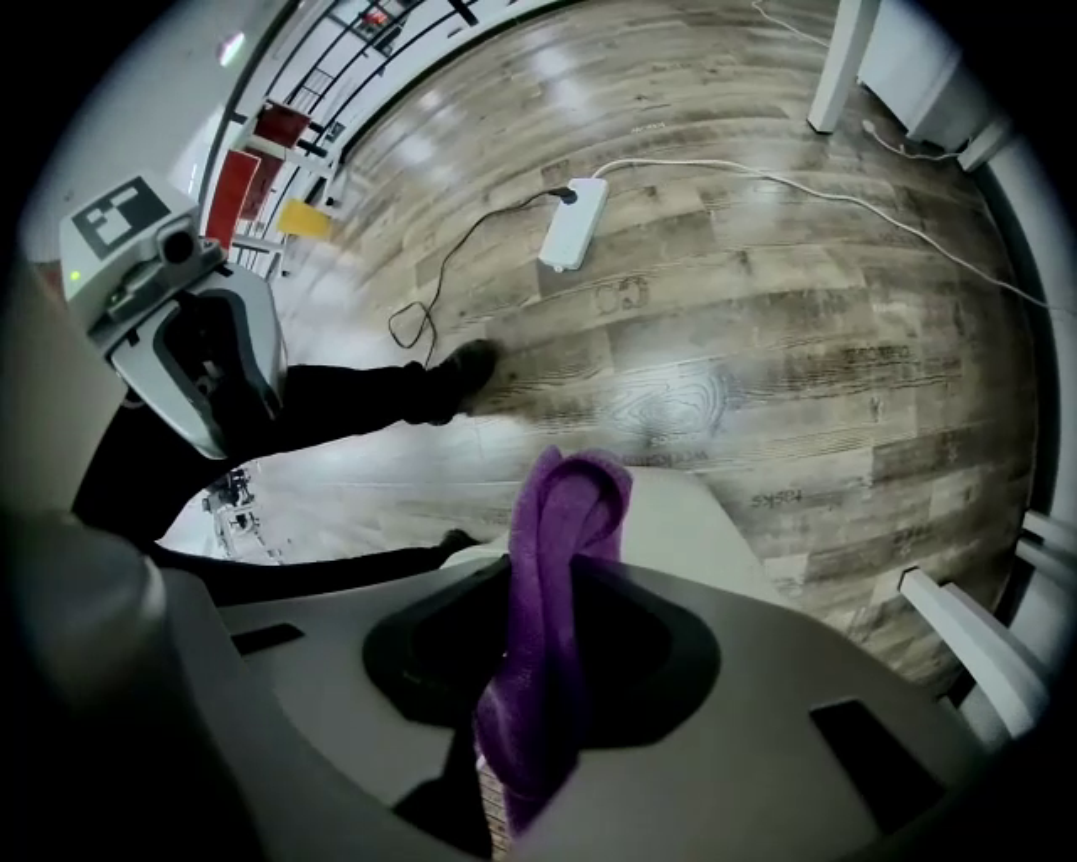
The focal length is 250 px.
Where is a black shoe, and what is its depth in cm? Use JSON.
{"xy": [468, 366], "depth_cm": 55.3}
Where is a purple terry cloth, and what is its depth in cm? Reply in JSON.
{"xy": [574, 500], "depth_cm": 10.6}
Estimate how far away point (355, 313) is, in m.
0.85
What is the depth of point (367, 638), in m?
0.04
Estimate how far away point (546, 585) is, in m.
0.09
